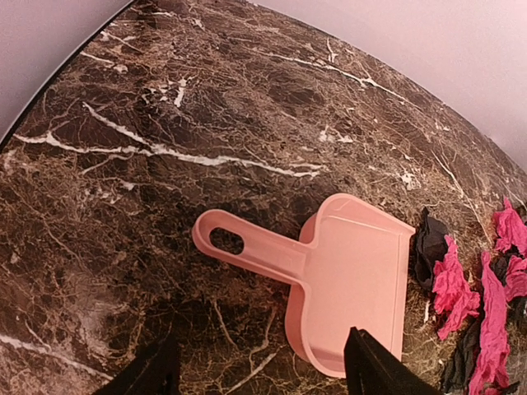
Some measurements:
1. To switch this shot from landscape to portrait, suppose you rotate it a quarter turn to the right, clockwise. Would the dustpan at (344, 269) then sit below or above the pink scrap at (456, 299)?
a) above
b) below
a
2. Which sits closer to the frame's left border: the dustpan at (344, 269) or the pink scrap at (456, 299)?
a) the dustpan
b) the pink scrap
a
